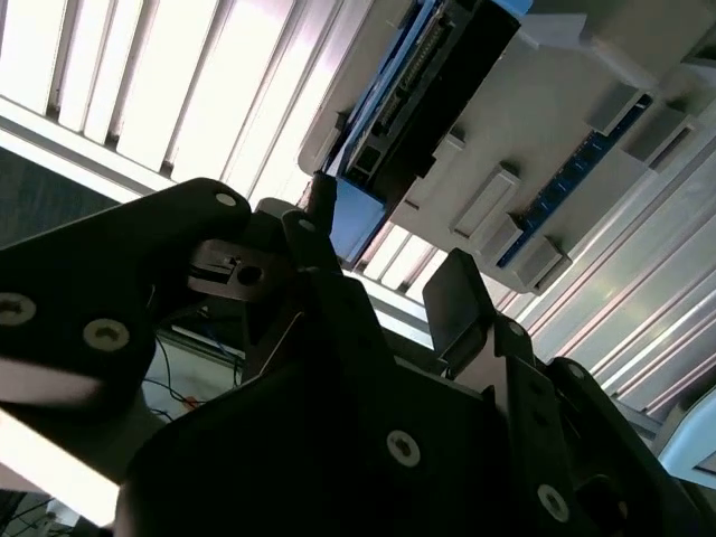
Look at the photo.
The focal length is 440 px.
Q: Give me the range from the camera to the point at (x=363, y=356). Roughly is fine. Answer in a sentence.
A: That's 76 millimeters.
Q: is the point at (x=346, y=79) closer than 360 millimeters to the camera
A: Yes.
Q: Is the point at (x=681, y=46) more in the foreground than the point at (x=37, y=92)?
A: Yes.
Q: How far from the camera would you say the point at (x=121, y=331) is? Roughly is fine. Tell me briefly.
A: Somewhere near 64 millimeters.
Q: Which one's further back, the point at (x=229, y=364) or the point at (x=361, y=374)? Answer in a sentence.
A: I'd go with the point at (x=229, y=364).
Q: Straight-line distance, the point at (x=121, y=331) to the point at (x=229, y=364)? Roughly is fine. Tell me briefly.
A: Somewhere around 1320 millimeters.
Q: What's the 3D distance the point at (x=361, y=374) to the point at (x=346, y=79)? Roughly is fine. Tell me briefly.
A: About 241 millimeters apart.
